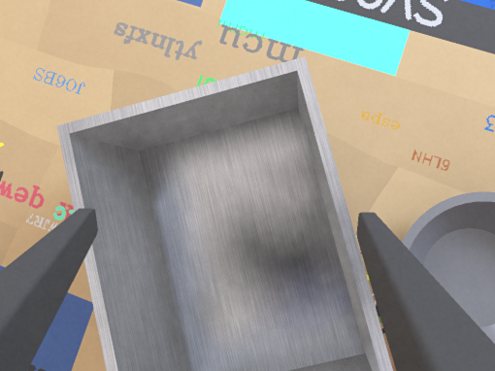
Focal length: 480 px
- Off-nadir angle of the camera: 6°
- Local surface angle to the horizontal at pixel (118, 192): 90°
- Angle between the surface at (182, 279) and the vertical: 90°
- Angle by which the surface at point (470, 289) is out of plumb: 90°
